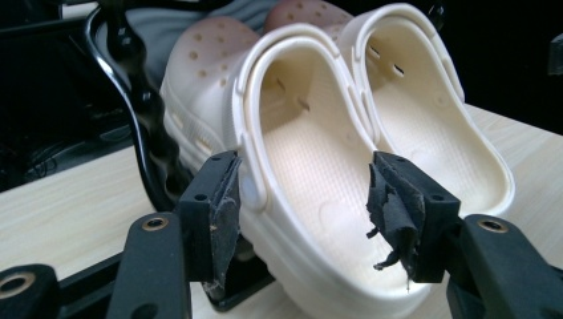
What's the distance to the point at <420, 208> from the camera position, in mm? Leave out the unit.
75
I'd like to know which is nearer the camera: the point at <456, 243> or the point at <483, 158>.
point at <456, 243>
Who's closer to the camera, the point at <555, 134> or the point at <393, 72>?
point at <393, 72>
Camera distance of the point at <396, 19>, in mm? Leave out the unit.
193
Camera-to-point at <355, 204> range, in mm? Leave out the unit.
178
